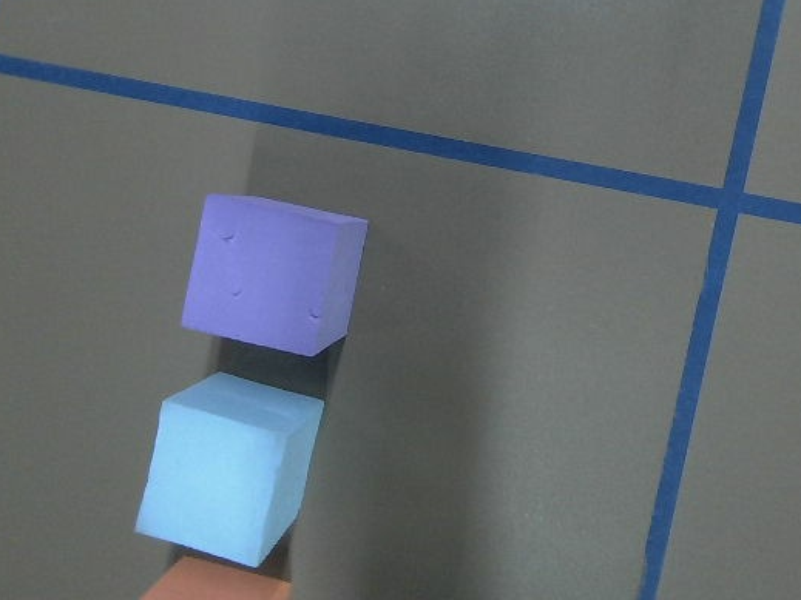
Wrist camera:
Grasp planning: width of the purple block? Give it in millimetres.
Answer: The true width of the purple block is 76 mm.
Range to the purple block? Give it in millimetres.
Answer: The camera is separated from the purple block by 309 mm.
